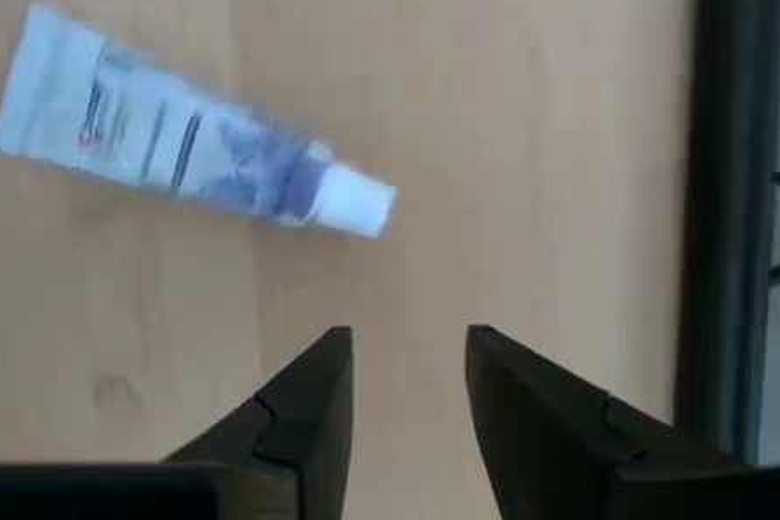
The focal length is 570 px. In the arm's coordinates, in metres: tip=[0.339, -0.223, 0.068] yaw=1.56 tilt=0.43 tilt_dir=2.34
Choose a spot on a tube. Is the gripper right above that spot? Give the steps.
Tube: at (103, 115)
Going straight down, the gripper lands at: (323, 303)
Offset right in the image ≈ -0.058 m
Offset up in the image ≈ 0.050 m
Image right, in the arm's axes = (cos(yaw), sin(yaw)) = (cos(1.56), sin(1.56)) = (0.011, 1.000)
Image up, in the arm's axes = (-sin(yaw), cos(yaw)) = (-1.000, 0.011)
Move = offset right × image right + offset up × image up = -0.058 × (0.011, 1.000) + 0.050 × (-1.000, 0.011) = (-0.051, -0.057) m
New position = tip + move = (0.339, -0.223) + (-0.051, -0.057) = (0.288, -0.280) m
Distance to move = √((-0.051)² + (-0.057)²) = 0.076 m
Lined up (within 0.02 m)? 0.076 ≥ 0.02, so no
